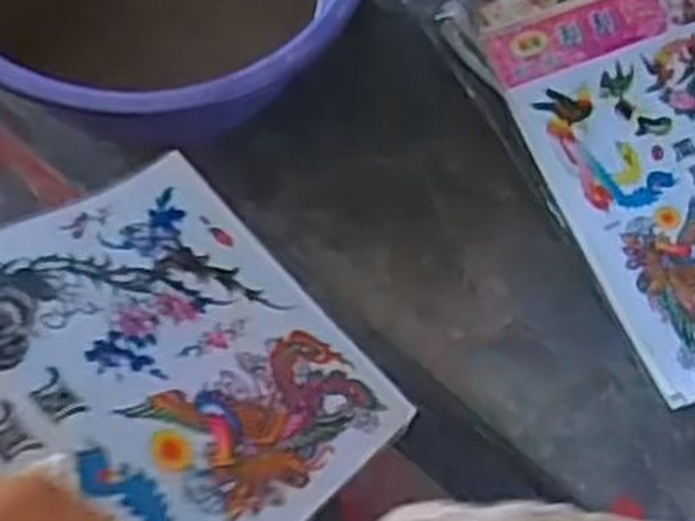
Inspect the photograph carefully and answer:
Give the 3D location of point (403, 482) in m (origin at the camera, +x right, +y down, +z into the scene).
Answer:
(0.044, 0.176, 0.792)

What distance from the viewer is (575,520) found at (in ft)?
1.04

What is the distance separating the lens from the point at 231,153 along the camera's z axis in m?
0.69

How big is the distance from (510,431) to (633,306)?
110mm

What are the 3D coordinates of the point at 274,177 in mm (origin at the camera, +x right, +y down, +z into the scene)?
(-50, -56, 684)

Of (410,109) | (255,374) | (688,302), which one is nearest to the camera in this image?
(255,374)

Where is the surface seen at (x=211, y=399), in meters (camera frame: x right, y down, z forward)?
(-0.053, 0.054, 0.389)

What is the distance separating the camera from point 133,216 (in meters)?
0.44

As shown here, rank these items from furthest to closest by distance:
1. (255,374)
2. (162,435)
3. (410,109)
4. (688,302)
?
(410,109) > (688,302) > (255,374) > (162,435)

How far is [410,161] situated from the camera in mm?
692

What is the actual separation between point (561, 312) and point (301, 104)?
23.1cm

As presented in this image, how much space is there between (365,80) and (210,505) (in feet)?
1.38

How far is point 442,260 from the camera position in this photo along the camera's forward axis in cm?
67.0

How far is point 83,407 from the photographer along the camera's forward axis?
35.8 centimetres

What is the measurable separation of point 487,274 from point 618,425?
0.421 ft

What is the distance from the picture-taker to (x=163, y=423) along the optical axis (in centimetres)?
36.9

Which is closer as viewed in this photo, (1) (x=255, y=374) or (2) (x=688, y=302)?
(1) (x=255, y=374)

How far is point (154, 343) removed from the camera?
396 millimetres

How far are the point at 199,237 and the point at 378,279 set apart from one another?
0.749 feet

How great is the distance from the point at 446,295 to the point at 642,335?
0.416 feet

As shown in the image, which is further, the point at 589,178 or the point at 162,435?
the point at 589,178

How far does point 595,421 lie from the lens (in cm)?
62.8

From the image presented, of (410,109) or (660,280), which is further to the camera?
(410,109)
